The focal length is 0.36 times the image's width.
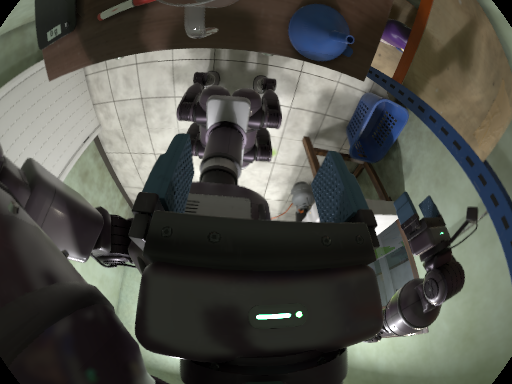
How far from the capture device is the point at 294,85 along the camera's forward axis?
114.8 cm

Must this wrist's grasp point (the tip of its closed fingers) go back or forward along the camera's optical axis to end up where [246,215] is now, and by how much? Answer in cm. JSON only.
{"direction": "forward", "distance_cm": 26.8}

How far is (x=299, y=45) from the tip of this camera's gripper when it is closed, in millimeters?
263

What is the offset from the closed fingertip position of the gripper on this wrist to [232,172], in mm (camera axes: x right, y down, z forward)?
(-83, -45, 498)

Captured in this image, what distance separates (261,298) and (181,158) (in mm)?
84

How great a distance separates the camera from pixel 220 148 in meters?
0.658

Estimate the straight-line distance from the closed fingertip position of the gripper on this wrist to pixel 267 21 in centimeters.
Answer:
28.1

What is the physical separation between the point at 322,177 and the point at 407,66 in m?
0.418

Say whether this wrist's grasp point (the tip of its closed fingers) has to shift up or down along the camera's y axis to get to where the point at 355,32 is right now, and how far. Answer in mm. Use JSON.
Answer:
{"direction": "up", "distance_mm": 273}

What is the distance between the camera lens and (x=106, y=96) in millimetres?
1048

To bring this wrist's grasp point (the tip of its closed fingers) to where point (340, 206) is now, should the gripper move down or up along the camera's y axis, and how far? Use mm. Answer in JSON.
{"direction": "down", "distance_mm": 31}

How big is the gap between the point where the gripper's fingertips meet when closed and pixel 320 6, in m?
0.305

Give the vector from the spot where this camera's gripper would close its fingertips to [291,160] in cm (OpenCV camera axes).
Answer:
(34.1, -28.2, 160.3)

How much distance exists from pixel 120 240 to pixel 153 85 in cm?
127.8

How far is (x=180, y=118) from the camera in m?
0.782

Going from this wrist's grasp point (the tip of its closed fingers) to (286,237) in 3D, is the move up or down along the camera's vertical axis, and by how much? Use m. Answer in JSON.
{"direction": "down", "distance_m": 0.039}

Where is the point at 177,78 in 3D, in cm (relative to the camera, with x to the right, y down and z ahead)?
(-56.6, -81.9, 106.3)

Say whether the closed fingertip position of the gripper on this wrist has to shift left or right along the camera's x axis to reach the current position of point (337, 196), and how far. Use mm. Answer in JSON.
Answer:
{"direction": "right", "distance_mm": 49}

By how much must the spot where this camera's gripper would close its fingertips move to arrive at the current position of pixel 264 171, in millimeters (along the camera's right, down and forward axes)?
(84, -185, 1719)

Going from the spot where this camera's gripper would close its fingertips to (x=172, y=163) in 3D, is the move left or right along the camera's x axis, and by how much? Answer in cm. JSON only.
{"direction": "left", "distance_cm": 4.6}
